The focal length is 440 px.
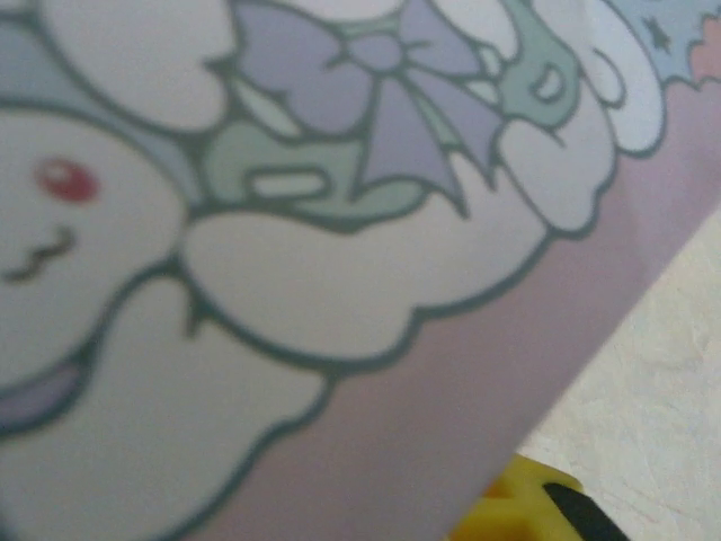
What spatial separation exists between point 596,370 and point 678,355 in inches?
2.34

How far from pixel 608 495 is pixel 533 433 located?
0.039m

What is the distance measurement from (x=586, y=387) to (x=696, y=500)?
71 mm

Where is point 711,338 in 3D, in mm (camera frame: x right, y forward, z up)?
(163, 200, -30)

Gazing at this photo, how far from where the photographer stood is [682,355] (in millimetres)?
184

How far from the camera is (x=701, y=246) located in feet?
0.712

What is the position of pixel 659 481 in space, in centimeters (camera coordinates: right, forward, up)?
(10.9, 15.6, -7.5)

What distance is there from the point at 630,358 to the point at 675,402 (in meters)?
0.031

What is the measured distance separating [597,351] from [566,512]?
4.36 inches

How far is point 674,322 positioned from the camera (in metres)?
0.187

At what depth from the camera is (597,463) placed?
0.465 ft

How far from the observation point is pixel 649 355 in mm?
172

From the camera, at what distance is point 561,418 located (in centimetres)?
13.8

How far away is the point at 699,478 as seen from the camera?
168 millimetres

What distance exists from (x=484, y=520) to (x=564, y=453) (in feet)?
0.303

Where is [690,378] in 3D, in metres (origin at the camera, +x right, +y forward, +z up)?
(0.140, 0.183, -0.044)

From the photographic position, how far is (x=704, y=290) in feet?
0.682

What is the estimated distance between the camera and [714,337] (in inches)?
7.94

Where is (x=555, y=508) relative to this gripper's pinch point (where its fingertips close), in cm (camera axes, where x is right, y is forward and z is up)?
(2.6, -3.5, 0.4)
